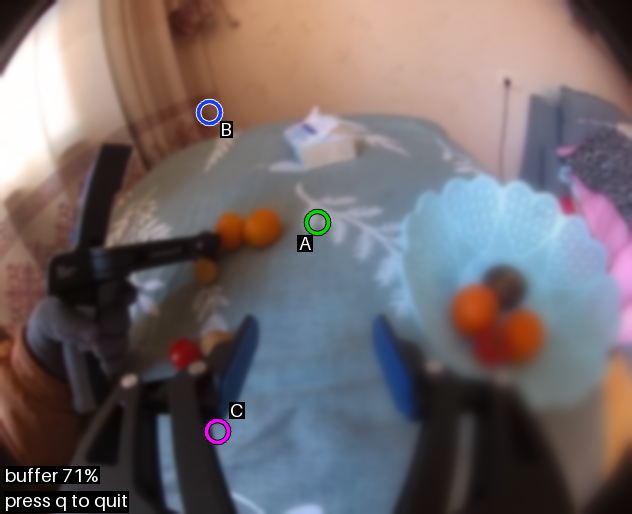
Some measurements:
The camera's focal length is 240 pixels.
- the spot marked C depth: 13 centimeters.
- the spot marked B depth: 93 centimeters.
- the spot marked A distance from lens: 28 centimeters.
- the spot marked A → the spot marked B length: 106 centimeters.
